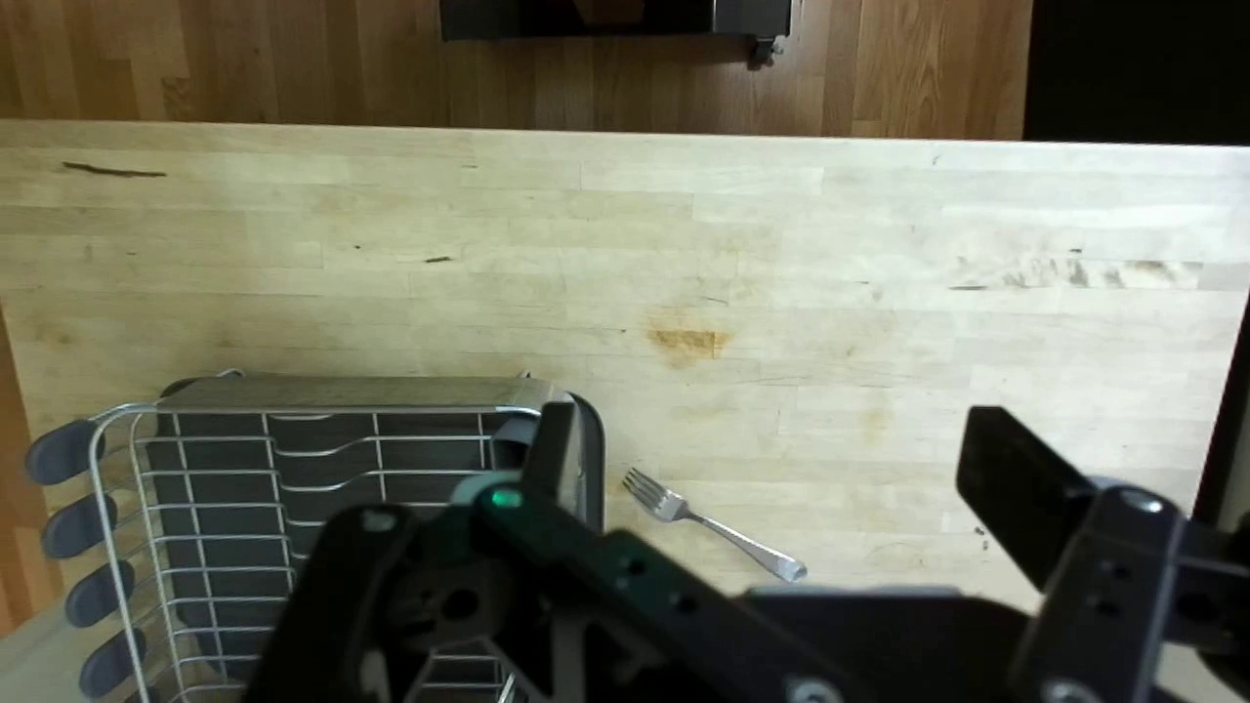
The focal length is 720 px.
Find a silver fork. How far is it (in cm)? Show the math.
Location: (747, 540)
Endpoints: (624, 480), (798, 579)
Apparent size = √((798 - 624)² + (579 - 480)²) = 200 px
Actual size ≈ 19.1 cm
Depth = focal length × actual size / apparent size = 720 × 19.1 / 200 = 68.8 cm
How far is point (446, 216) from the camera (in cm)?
59.0
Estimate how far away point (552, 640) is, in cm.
9.9
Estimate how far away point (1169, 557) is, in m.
0.10
